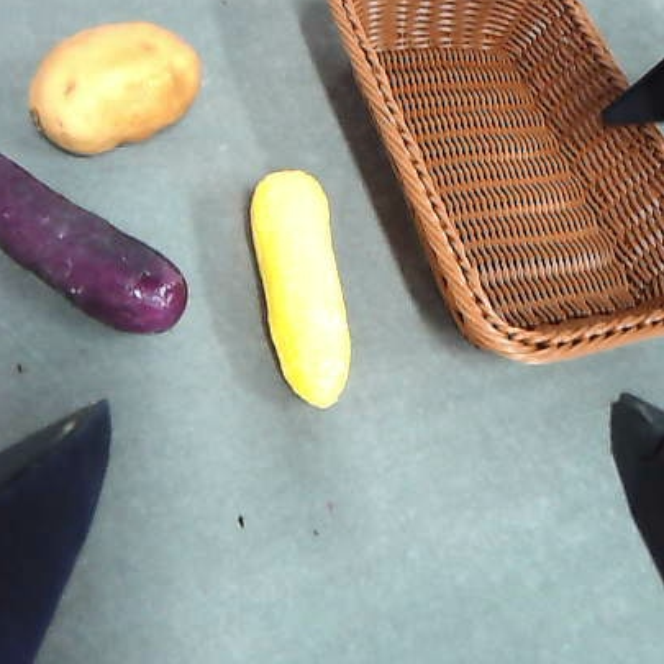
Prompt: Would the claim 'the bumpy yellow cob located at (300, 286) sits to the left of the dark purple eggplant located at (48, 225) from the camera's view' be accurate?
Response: no

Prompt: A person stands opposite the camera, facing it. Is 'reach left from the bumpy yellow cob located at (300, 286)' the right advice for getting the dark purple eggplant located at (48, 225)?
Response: no

